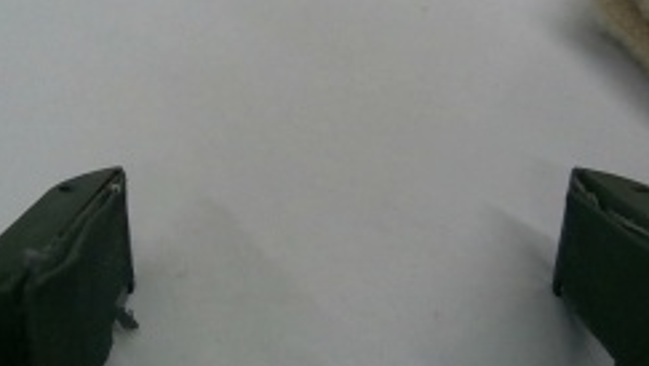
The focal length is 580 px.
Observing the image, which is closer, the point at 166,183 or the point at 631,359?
the point at 631,359

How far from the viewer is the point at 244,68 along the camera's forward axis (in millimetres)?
126

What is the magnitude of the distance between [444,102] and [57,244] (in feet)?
0.278

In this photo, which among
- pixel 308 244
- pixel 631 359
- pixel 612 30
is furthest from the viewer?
pixel 612 30

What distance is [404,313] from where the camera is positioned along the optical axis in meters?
0.103

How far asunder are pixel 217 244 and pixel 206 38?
1.97 inches

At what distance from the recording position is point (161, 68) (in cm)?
12.6

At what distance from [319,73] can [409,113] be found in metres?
0.022

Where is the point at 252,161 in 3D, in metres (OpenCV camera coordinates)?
(-0.015, -0.004, 0.116)

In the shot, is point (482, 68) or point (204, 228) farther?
point (482, 68)

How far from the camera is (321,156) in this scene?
11.7 cm

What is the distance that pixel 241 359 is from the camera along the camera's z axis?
98 millimetres

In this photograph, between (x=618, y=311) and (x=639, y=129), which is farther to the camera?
(x=639, y=129)

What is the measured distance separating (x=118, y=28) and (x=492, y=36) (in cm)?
8.6

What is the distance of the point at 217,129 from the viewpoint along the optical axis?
119 millimetres

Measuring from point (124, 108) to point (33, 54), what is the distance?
27 mm

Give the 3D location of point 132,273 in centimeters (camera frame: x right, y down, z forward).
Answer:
(-3.4, 1.6, 10.2)

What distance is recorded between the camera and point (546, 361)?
10.0 cm

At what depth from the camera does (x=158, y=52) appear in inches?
5.03

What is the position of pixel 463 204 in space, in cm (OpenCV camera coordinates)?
(2.6, 0.4, 11.3)

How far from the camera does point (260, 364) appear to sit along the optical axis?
0.098 m

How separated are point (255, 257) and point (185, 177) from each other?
2.2cm

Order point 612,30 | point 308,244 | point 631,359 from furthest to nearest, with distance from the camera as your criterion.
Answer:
point 612,30 → point 308,244 → point 631,359
